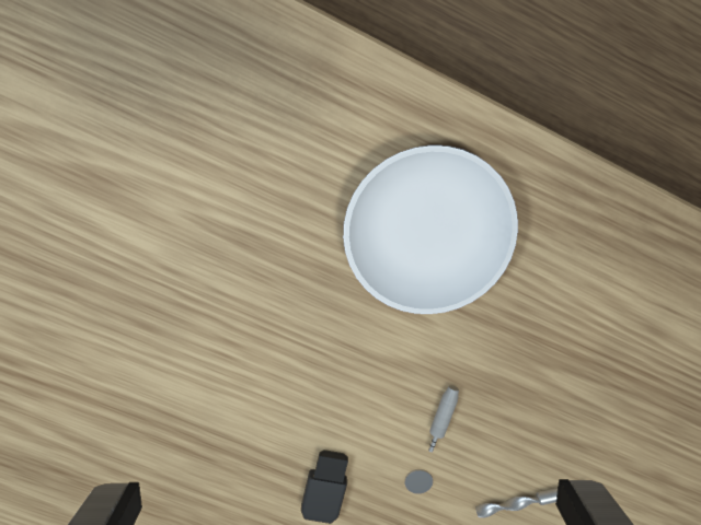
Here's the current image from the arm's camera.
**Which way, up or down in the wrist camera picture, should the jaws move so they point straight at the drill bit?
a: up b: down**
b

**Test item: indicate whether the coin is located left or right of the gripper.
a: right b: left**
a

**What's the depth of the plug at (444, 415) in this frame?
a: 35.7cm b: 55.2cm c: 23.1cm d: 85.5cm**
a

